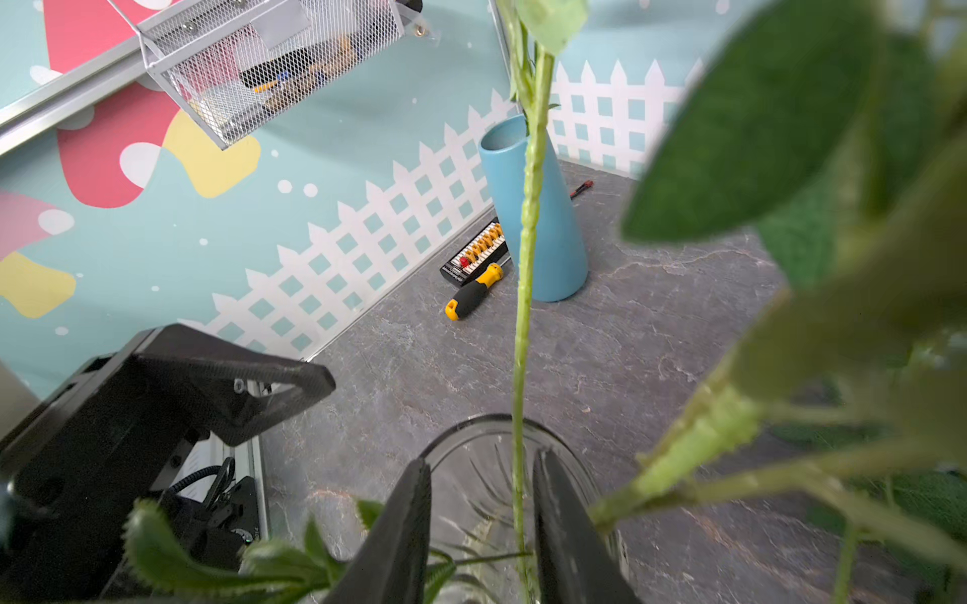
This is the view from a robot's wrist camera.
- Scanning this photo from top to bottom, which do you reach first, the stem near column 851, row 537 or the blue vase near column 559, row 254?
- The blue vase
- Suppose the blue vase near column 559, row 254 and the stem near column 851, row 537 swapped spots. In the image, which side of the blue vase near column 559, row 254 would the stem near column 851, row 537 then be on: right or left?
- Left
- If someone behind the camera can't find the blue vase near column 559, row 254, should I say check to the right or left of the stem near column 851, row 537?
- Left
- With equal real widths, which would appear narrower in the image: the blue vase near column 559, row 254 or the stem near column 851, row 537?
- The blue vase
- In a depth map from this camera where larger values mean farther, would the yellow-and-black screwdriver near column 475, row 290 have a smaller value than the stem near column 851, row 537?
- No
